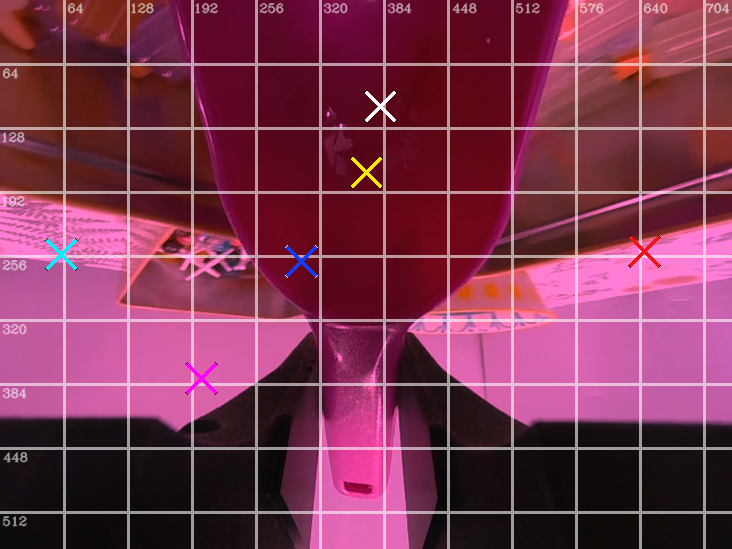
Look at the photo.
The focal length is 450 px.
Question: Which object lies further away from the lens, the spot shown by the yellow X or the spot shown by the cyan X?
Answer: the spot shown by the cyan X

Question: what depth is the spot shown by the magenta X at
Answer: ~46.7cm

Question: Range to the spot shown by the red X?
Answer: ~33.1cm

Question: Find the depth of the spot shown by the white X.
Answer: ~9.4cm

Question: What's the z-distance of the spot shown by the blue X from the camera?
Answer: ~10.4cm

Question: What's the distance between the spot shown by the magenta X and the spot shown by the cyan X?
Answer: ~18.3cm

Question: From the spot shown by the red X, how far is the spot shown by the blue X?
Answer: ~31.8cm

